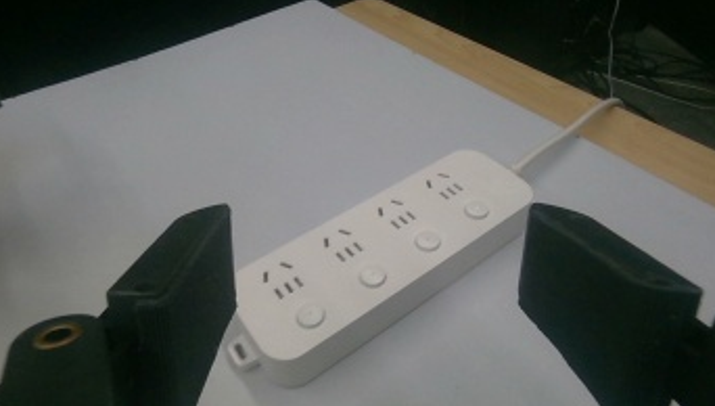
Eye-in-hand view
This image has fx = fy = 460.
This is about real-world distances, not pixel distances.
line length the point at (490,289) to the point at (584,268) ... 212 mm
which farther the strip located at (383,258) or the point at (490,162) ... The point at (490,162)
